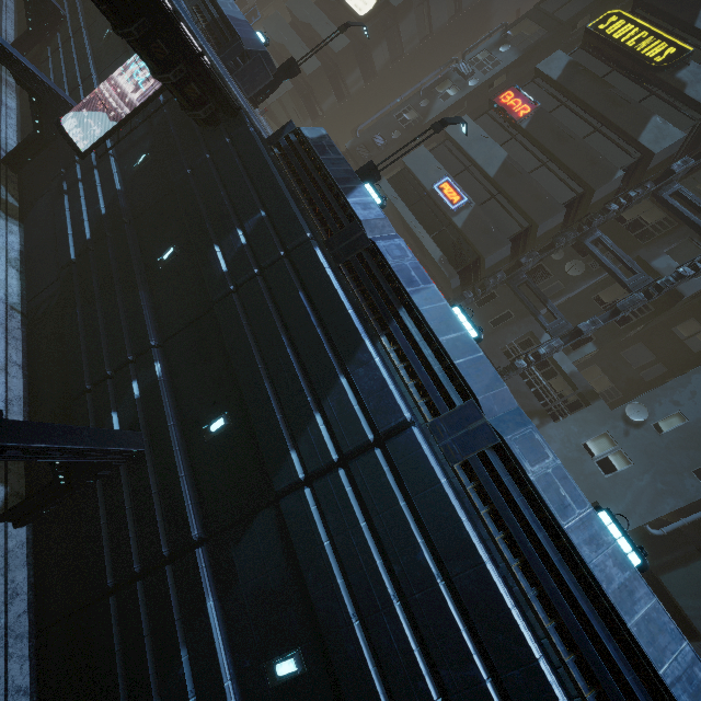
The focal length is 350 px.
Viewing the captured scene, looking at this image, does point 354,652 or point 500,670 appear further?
point 354,652

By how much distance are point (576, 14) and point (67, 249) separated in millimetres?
32044

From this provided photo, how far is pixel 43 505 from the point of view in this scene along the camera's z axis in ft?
33.5

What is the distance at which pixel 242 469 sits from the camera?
8836mm

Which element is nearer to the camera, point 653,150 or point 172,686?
point 172,686

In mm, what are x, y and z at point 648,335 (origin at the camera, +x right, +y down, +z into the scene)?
(17909, -887, 21031)

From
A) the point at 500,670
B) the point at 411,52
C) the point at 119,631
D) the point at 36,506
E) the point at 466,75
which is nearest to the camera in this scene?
the point at 500,670

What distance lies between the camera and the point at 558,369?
18.8m

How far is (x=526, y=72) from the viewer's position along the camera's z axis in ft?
79.2

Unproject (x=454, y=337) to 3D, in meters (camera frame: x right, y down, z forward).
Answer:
(2.51, -0.31, 8.50)

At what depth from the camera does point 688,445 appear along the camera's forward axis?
1550 cm

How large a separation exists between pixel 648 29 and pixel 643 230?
10.5m

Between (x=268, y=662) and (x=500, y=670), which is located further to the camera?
(x=268, y=662)

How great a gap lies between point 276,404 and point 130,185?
40.2 feet

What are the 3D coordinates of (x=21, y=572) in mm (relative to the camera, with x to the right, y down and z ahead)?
(-9420, 6348, 10031)

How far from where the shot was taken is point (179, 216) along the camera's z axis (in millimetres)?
12758

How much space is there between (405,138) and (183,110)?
643 inches

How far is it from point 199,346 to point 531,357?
1455 cm

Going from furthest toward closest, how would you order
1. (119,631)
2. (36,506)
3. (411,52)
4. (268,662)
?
1. (411,52)
2. (36,506)
3. (119,631)
4. (268,662)

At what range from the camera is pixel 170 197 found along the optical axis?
43.6 ft

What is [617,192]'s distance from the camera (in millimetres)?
19266

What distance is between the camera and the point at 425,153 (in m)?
21.4

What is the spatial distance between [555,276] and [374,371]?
1644 cm
